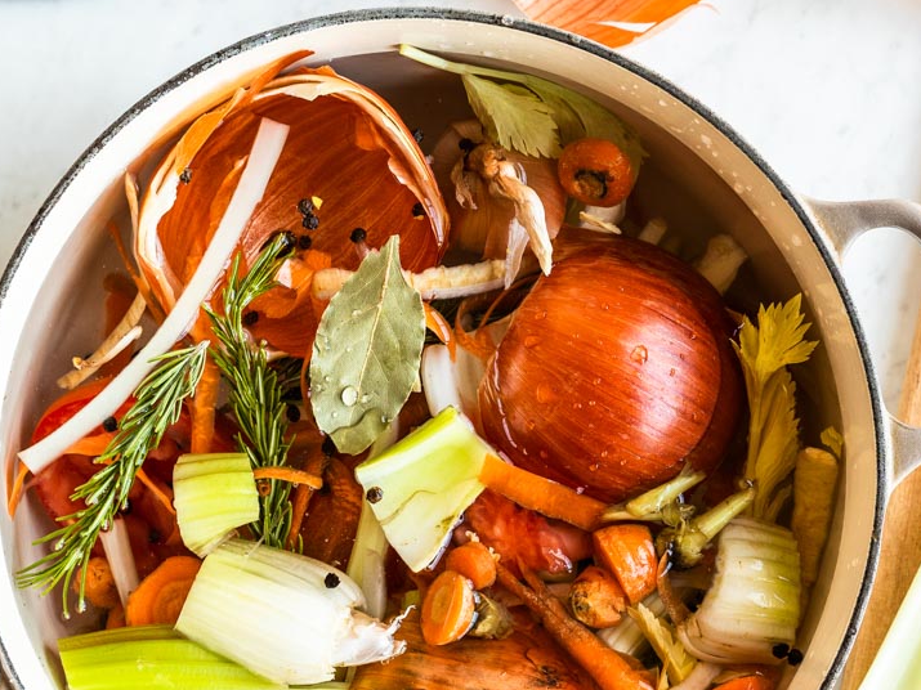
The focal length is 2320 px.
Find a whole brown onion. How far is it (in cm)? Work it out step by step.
Position in the image: (615, 371)
Endpoints: (524, 467), (702, 278)
Size in pixels = √((702 - 524)² + (467 - 278)²) = 260 px
Real size ≈ 7.9 cm
Distance from the camera = focal length · real size / size in pixels = 2320 · 7.9 / 260 = 70.5 cm
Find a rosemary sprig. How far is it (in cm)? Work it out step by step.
Position in the image: (256, 381)
Endpoints: (256, 251), (277, 545)
Size in pixels = √((277 - 256)² + (545 - 251)²) = 295 px
Real size ≈ 9.0 cm
Distance from the camera = focal length · real size / size in pixels = 2320 · 9.0 / 295 = 70.8 cm
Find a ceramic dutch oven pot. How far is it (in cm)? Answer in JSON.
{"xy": [67, 326], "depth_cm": 73.8}
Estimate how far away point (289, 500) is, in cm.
71.1
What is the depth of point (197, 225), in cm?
72.6
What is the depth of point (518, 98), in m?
0.712
